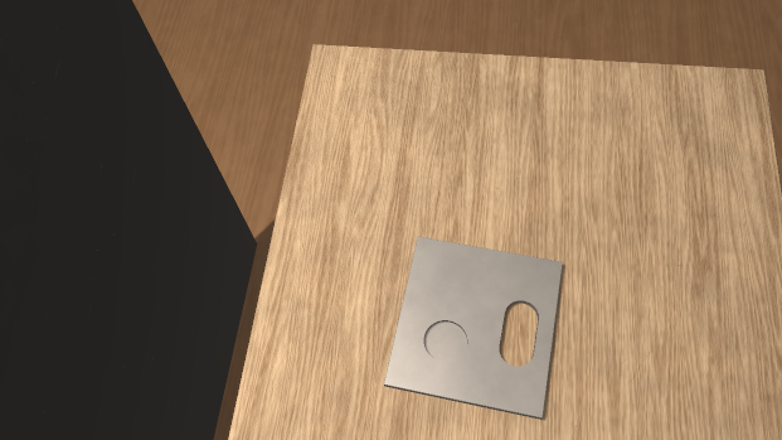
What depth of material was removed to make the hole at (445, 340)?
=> 0.5cm.
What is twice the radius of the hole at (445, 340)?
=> 4.9cm.
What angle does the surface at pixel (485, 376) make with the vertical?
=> 90 degrees.
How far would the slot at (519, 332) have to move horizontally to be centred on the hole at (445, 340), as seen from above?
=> 8.3cm.
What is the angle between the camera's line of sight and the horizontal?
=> 61 degrees.
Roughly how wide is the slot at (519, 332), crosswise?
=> 3.9cm.
